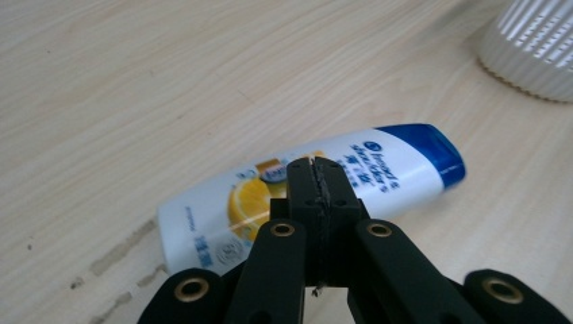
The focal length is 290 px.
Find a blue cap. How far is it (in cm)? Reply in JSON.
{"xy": [420, 135], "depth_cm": 17.1}
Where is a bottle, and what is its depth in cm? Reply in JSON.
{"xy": [400, 161], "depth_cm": 16.0}
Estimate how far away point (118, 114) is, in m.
0.21
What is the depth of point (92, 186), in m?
0.18
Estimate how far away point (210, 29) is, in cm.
26.3
